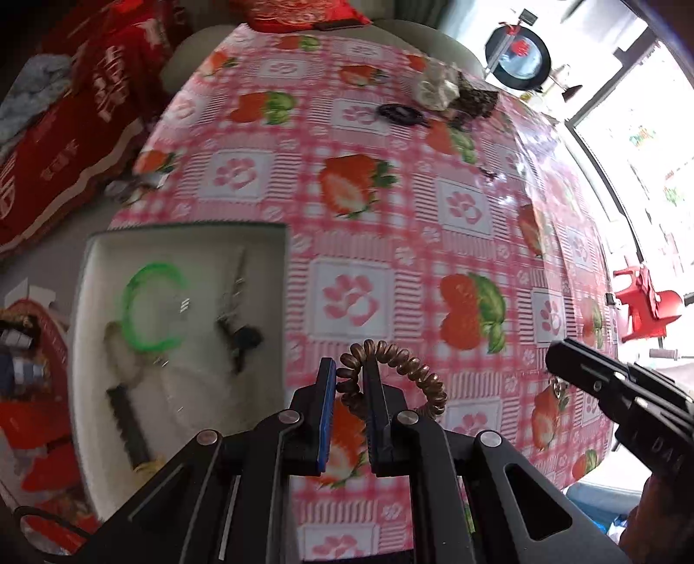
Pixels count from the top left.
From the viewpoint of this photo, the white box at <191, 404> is 17.5 centimeters away.
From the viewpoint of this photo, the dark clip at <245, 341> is 18.7 centimeters away.
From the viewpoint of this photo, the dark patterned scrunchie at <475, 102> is 31.4 centimeters away.
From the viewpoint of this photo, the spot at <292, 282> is 22.2 centimeters away.
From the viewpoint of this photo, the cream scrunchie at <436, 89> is 29.4 centimeters away.
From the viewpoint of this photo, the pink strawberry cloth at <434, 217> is 26.5 centimeters away.
